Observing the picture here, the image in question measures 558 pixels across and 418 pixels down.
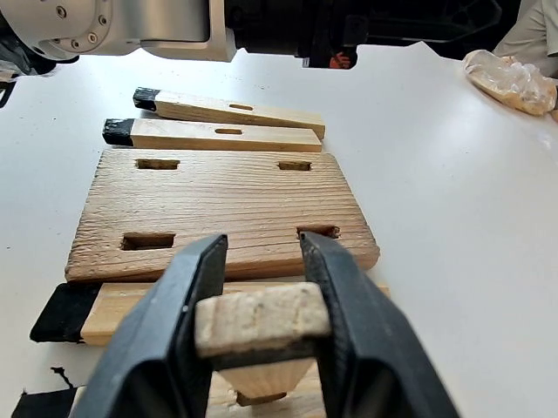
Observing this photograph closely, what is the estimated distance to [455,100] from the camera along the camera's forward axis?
47.1 centimetres

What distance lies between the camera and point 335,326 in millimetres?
61

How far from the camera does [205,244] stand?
0.09m

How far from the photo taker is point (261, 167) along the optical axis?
248 millimetres

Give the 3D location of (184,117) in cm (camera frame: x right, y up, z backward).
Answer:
(-10.2, 12.5, -30.8)

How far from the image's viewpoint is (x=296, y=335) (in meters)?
0.06

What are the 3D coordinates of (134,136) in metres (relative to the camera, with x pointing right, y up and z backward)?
(-0.131, 0.084, -0.252)

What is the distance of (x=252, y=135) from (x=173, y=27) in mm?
131

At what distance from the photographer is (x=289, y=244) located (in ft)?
0.66

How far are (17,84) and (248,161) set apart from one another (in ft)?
1.01

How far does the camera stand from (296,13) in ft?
0.47

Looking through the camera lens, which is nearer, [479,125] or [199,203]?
[199,203]

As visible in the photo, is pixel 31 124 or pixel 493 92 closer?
pixel 31 124

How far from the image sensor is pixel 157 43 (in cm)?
16.2

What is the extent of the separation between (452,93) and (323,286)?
1.920ft

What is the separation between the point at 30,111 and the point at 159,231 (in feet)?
0.80

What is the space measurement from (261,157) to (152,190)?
0.10m

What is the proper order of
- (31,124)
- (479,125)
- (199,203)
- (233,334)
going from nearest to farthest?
(233,334), (199,203), (31,124), (479,125)

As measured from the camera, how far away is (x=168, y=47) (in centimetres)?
16.1

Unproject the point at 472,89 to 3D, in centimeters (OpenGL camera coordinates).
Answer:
(39.3, 26.5, -51.8)

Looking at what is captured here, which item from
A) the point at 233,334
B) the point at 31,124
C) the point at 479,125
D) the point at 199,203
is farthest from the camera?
the point at 479,125

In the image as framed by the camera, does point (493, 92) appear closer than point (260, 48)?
No

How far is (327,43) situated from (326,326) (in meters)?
0.16
